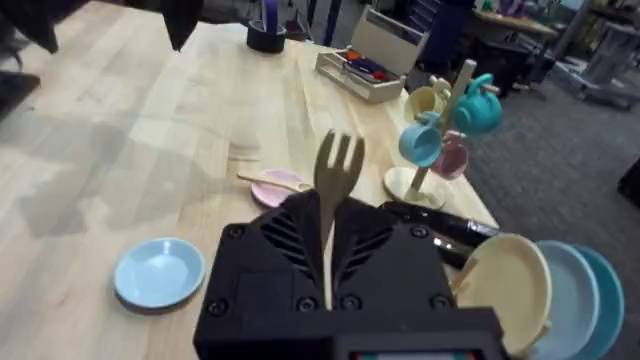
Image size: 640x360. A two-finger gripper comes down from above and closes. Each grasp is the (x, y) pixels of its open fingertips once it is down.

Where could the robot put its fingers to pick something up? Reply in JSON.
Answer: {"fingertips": [[108, 282], [210, 268]]}

